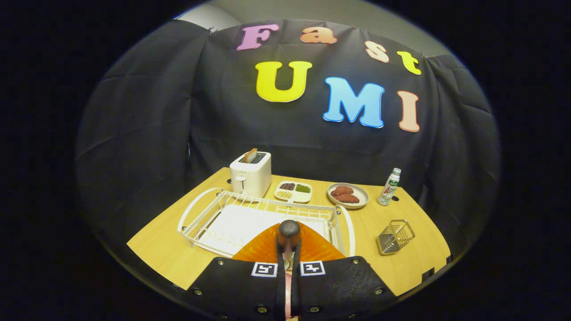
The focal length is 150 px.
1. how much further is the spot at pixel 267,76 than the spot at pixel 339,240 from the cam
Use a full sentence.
Seen from the camera, the spot at pixel 267,76 lies further off than the spot at pixel 339,240 by about 38.4 centimeters.
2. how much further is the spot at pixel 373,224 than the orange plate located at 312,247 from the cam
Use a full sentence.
Seen from the camera, the spot at pixel 373,224 lies further off than the orange plate located at 312,247 by about 32.7 centimeters.
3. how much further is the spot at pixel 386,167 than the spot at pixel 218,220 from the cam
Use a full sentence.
Seen from the camera, the spot at pixel 386,167 lies further off than the spot at pixel 218,220 by about 36.0 centimeters.
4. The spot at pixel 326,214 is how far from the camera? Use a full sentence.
In camera coordinates, the spot at pixel 326,214 has a depth of 49.1 centimeters.
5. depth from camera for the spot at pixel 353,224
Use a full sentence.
The scene depth at the spot at pixel 353,224 is 43.0 centimeters.
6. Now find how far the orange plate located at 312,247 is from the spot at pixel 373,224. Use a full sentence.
From the spot at pixel 373,224 to the orange plate located at 312,247 it is 46.3 centimeters.
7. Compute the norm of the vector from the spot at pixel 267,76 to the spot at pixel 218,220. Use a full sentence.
The distance from the spot at pixel 267,76 to the spot at pixel 218,220 is 83.8 centimeters.
